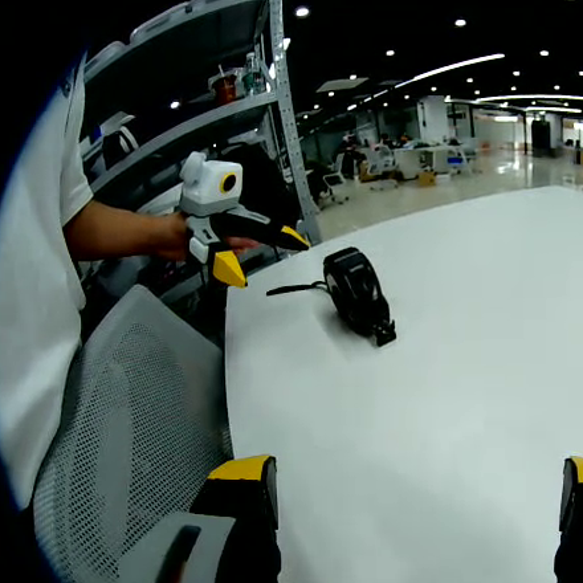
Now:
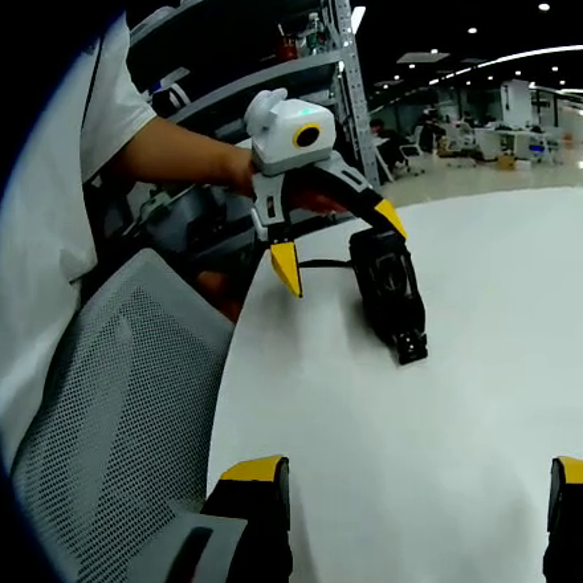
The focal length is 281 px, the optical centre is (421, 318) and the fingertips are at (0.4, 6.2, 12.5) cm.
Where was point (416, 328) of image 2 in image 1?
[384, 319]
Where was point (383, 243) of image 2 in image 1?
[355, 258]
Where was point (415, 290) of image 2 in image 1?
[379, 293]
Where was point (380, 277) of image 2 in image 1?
[356, 283]
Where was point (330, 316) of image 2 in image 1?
[311, 326]
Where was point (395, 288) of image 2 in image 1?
[368, 289]
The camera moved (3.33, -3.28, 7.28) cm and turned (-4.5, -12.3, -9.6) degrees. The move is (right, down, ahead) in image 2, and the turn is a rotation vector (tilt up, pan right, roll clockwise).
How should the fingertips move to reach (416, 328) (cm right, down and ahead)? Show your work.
Same point in image 1: (384, 319)
Lens distortion: small
With the camera's turn undone = (384, 319) rotated by (4.5, 12.3, 9.6) degrees = (447, 296)
Parallax in y = 296 - 328 = -32 px
Pixels from centre = 296 - 318 = -22 px
Depth = (focal length * move down - pixels from centre * move ahead) / parallax = (281 * (-3.28) - (-22) * 7.28) / (-32) = (-921.68 - (-160.16)) / (-32) = -761.52 / (-32) = 23.8 cm
Right of the camera = (x - centre x) * depth / focal length = (416 - 421) * 23.8 / 281 = -0.4 cm
Down from the camera = (y - centre y) * depth / focal length = (328 - 318) * 23.8 / 281 = 0.8 cm
Offset = (right, down, depth) - fingertips = (-0.4, 0.8, 23.8) - (0.4, 6.2, 12.5) = (-0.8, -5.4, 11.3) cm
Between the fingers? no
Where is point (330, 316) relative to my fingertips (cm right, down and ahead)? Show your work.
Same point in image 1: (311, 326)
Lens distortion: too large to triangulate
Estimated depth ≈ 29.2 cm
Right of the camera ≈ -9.8 cm
Down from the camera ≈ -0.3 cm
Offset = (right, down, depth) - fingertips = (-9.8, -0.3, 29.2) - (0.4, 6.2, 12.5) = (-10.2, -6.5, 16.7) cm
Between the fingers? no
